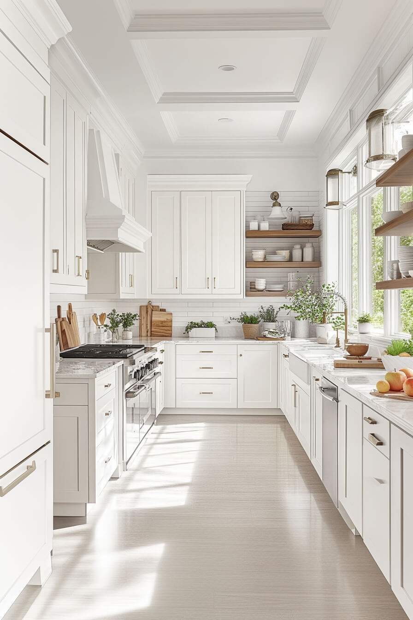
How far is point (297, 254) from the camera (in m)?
6.29
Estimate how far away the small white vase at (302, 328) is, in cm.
613.3
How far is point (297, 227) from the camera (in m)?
6.20
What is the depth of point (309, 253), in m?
6.28
